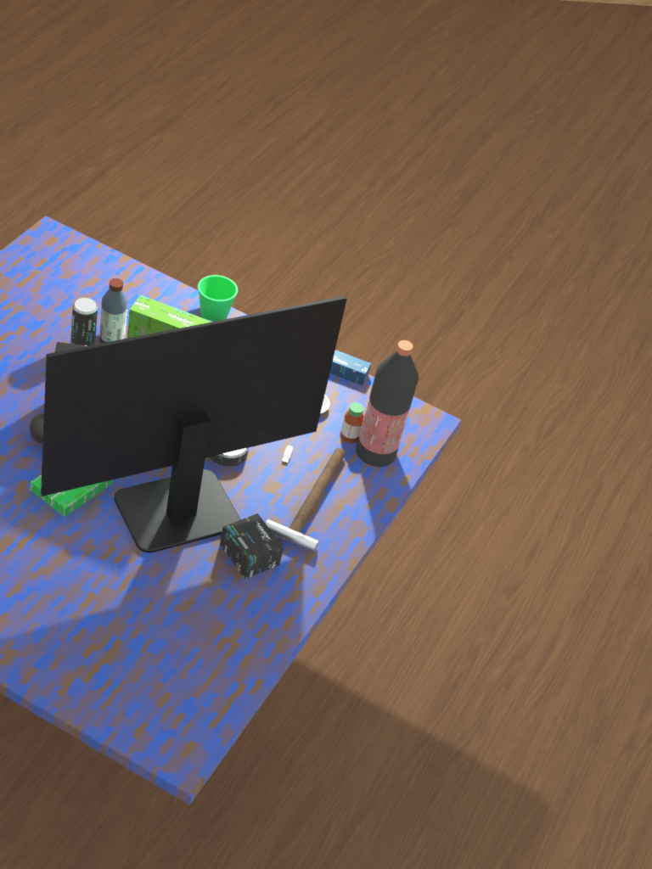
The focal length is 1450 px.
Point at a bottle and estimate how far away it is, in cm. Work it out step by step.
Location: (388, 407)
Endpoints: (369, 397), (409, 408)
Size in pixels = sqrt((409 - 369)^2 + (408 - 397)^2) = 41 px
True size ≈ 8.5 cm
Distance = focal length * true size / size in pixels = 1450 * 8.5 / 41 = 300.6 cm
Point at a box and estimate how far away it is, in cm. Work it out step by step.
Location: (251, 546)
Endpoints: (234, 522), (268, 569)
Size in pixels = sqrt((268 - 234)^2 + (569 - 522)^2) = 58 px
True size ≈ 11.2 cm
Distance = focal length * true size / size in pixels = 1450 * 11.2 / 58 = 280.0 cm
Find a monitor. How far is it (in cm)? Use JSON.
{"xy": [184, 412], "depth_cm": 268.4}
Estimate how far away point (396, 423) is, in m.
2.988
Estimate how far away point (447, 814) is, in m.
3.304
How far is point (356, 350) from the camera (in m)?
4.374
